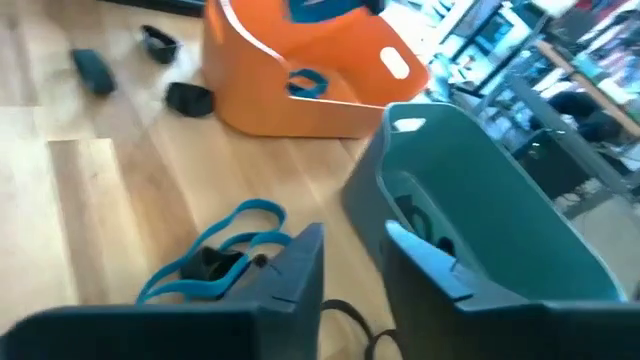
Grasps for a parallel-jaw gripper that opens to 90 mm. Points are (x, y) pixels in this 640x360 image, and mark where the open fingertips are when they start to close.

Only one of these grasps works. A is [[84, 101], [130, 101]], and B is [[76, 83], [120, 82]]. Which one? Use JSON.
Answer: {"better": "B", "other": "misses"}

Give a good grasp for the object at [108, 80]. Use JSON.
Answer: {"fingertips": [[68, 77], [115, 72]]}

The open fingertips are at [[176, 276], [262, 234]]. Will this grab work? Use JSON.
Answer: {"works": false, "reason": "slips"}

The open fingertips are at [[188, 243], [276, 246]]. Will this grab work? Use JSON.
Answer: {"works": false, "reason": "slips"}

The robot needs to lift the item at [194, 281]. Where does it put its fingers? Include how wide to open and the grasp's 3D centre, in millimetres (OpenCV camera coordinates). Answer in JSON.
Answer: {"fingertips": [[197, 221], [255, 282]], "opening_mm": 70, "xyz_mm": [-82, 58, 266]}

